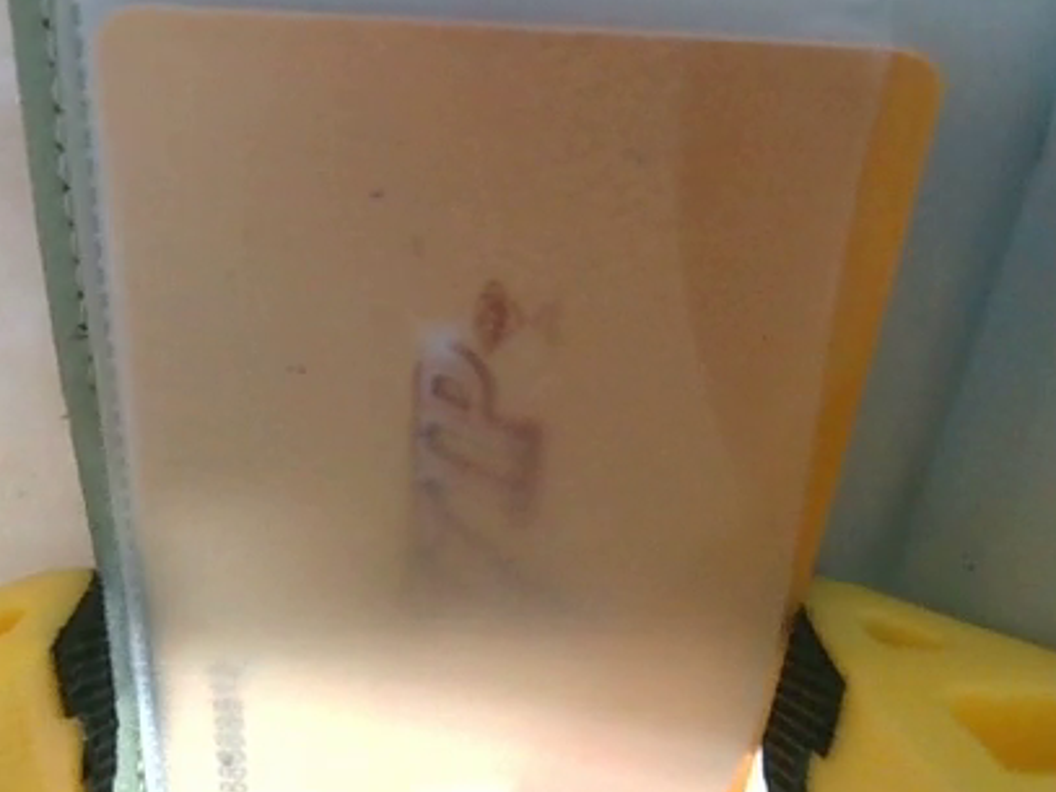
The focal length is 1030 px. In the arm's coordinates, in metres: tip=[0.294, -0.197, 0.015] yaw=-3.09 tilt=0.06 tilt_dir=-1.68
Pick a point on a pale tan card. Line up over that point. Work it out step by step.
Pale tan card: at (483, 302)
Spot straight below the gripper: (443, 630)
Error right in the picture ≈ 0.003 m
Error up in the picture ≈ 0.037 m
Picture right, in the arm's axes = (cos(yaw), sin(yaw)) = (cos(-3.09), sin(-3.09)) = (-0.999, -0.052)
Picture up, in the arm's axes = (-sin(yaw), cos(yaw)) = (0.052, -0.999)
Move = error right * picture right + error up * picture up = 0.003 * (-0.999, -0.052) + 0.037 * (0.052, -0.999) = (-0.001, -0.037) m
Target = tip + move = (0.294, -0.197) + (-0.001, -0.037) = (0.293, -0.234) m
Length of the move = sqrt((-0.001)^2 + (-0.037)^2) = 0.037 m
Lined up to begin with (within 0.02 m)? 0.037 >= 0.02, so no
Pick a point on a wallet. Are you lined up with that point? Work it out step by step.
Wallet: at (574, 242)
Spot straight below the gripper: (443, 630)
Error right in the picture ≈ 0.009 m
Error up in the picture ≈ 0.042 m
Picture right, in the arm's axes = (cos(yaw), sin(yaw)) = (cos(-3.09), sin(-3.09)) = (-0.999, -0.052)
Picture up, in the arm's axes = (-sin(yaw), cos(yaw)) = (0.052, -0.999)
Move = error right * picture right + error up * picture up = 0.009 * (-0.999, -0.052) + 0.042 * (0.052, -0.999) = (-0.007, -0.042) m
Target = tip + move = (0.294, -0.197) + (-0.007, -0.042) = (0.287, -0.239) m
Length of the move = sqrt((-0.007)^2 + (-0.042)^2) = 0.043 m
Lined up (within 0.02 m)? 0.043 >= 0.02, so no
